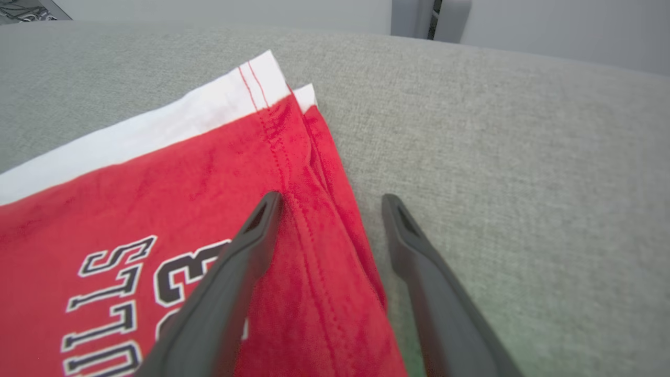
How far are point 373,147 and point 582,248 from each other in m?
0.09

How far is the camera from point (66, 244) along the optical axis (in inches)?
3.98

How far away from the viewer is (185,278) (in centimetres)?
9.1

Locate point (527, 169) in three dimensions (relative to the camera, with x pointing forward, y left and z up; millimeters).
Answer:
(106, -81, 6)

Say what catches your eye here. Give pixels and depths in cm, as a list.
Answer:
- garment (157, 178): 11.5 cm

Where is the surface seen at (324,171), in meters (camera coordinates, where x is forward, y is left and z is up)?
(0.111, 0.004, 0.006)

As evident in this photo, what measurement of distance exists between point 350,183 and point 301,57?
0.327 feet

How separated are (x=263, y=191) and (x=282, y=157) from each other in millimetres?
18

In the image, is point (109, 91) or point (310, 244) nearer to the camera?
point (310, 244)

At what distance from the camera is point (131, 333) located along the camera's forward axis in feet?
0.27

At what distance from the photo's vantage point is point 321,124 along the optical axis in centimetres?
12.3

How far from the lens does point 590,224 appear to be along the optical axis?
9.2cm

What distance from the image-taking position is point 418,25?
39.4cm

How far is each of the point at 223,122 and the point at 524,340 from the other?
147mm

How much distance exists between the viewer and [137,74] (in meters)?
0.17

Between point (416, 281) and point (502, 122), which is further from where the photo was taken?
point (502, 122)

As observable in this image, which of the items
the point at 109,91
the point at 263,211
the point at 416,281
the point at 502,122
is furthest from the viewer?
the point at 109,91

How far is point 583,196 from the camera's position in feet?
0.32
